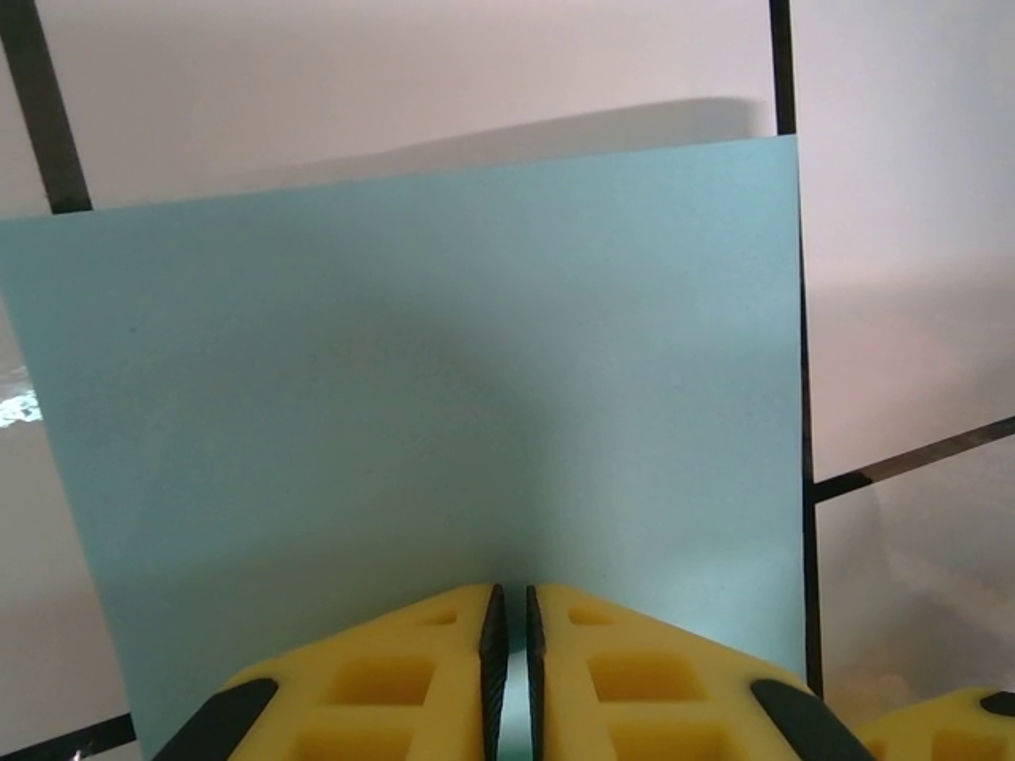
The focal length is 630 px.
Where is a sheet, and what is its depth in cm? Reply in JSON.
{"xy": [428, 365], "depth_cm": 8.2}
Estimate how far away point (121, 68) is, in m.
0.068
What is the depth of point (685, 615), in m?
0.104
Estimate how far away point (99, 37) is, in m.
0.067
